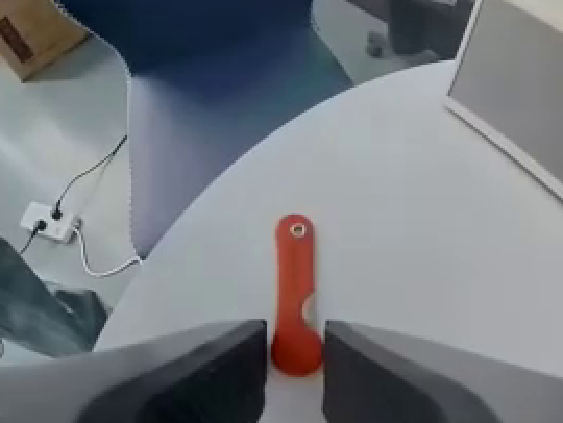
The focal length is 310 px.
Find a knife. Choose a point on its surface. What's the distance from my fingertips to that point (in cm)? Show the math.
Where the fingertips would meet: at (284, 319), depth: about 10.7 cm
Knife: at (295, 278), depth: about 12.3 cm
Forward = object depth - fingertip depth = 12.3 - 10.7 = 1.6 cm
Right of the fingertips: about 0.4 cm
Down from the fingertips: about -1.0 cm
Distance = sqrt(forward^2 + right^2 + down^2) = sqrt(1.6^2 + 0.4^2 + (-1.0)^2) = 1.9 cm
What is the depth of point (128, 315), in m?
0.12
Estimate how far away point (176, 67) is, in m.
0.55
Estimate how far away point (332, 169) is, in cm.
14.8
